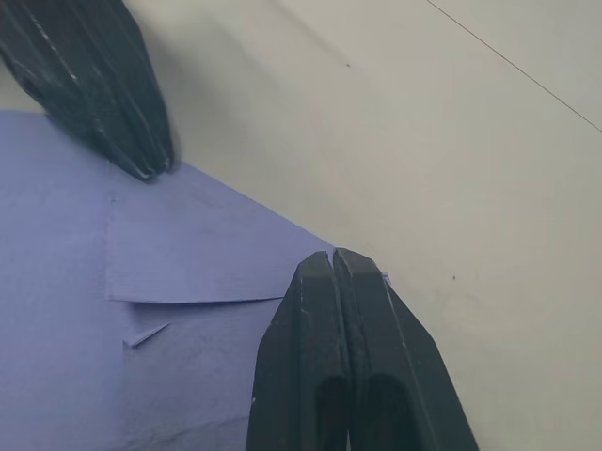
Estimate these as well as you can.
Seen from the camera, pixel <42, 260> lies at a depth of 3.5 in.
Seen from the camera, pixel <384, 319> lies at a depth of 2.6 in.
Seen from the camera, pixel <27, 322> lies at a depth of 3.2 in.
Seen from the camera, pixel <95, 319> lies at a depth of 3.3 in.
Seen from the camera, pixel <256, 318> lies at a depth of 3.6 in.
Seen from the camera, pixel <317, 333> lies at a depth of 2.4 in.
